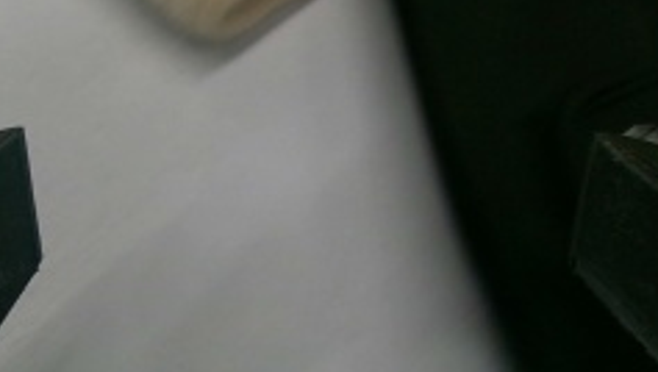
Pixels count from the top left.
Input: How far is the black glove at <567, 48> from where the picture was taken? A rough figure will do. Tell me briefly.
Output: In this image, the depth of the black glove at <567, 48> is roughly 144 mm.
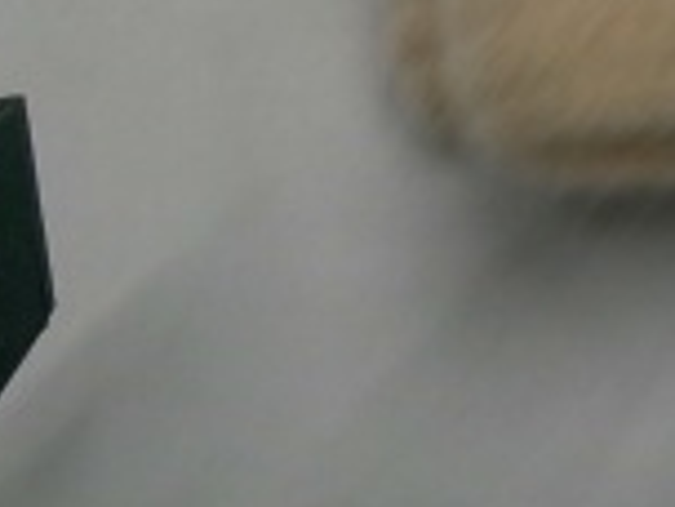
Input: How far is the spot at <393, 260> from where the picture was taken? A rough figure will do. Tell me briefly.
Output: In this image, the depth of the spot at <393, 260> is roughly 128 mm.
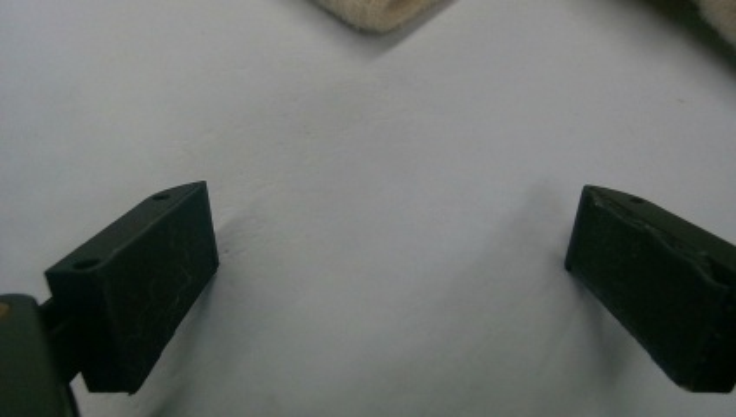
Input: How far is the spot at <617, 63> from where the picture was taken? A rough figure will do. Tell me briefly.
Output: In this image, the depth of the spot at <617, 63> is roughly 131 mm.
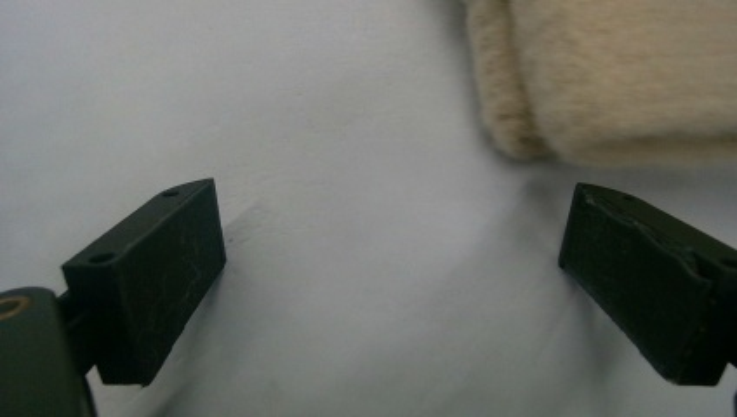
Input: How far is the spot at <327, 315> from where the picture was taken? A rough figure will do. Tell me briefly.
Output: In this image, the depth of the spot at <327, 315> is roughly 95 mm.
